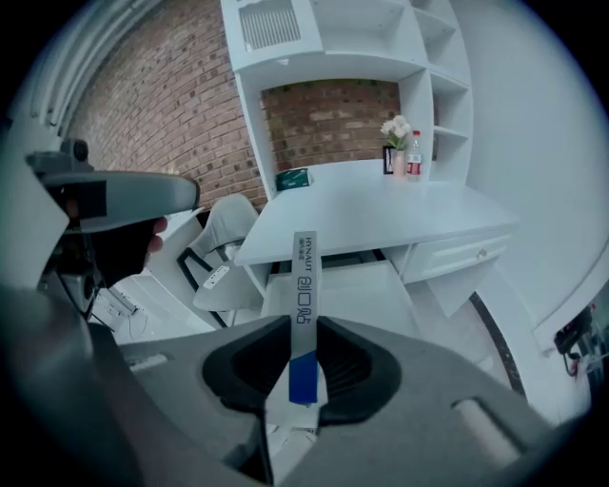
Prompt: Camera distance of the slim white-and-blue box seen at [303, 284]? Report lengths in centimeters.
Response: 10.8 centimeters.

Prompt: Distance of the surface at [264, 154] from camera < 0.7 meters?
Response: Yes.

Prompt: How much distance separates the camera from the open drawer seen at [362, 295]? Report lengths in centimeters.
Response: 38.6 centimeters.

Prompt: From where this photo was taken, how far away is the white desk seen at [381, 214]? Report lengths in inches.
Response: 13.4 inches.

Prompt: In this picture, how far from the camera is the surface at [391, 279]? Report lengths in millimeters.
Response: 332 millimeters.

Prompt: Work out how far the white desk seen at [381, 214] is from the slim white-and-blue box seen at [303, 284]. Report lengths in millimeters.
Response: 322 millimeters.

